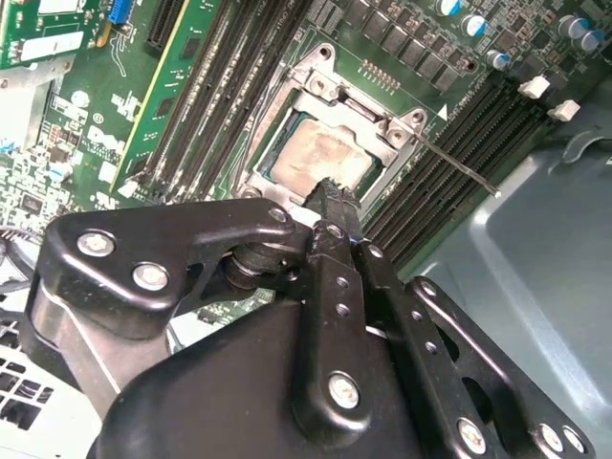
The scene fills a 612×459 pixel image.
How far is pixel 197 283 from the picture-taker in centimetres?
9.5

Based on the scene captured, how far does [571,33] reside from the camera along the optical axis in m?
0.162

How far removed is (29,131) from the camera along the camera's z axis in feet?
0.620

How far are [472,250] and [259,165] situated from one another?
0.124m

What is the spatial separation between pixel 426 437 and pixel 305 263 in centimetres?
5.2

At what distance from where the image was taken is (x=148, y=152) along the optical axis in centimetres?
18.9

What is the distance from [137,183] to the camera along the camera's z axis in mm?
197

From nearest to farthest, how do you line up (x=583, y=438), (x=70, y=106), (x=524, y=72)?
(x=583, y=438) → (x=524, y=72) → (x=70, y=106)

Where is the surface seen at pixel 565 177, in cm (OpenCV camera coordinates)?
(12.4, -2.4, 17.8)

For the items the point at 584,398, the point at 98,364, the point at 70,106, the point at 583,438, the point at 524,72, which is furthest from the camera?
the point at 70,106

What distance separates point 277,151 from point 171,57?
0.068 m

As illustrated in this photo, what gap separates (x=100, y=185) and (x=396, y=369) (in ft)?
0.649

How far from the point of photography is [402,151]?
0.198m

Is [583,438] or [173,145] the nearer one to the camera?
[583,438]

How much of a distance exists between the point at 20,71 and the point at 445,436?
0.165 meters

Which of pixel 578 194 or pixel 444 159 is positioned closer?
pixel 578 194

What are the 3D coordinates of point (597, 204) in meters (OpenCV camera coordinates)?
(0.123, -0.010, 0.158)

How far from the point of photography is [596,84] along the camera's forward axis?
0.591 feet

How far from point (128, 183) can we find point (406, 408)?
0.172 metres

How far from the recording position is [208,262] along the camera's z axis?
0.095m

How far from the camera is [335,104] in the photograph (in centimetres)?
18.2

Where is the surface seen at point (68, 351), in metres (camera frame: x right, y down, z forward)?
(-0.043, 0.022, 0.068)

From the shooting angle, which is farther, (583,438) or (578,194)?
(578,194)
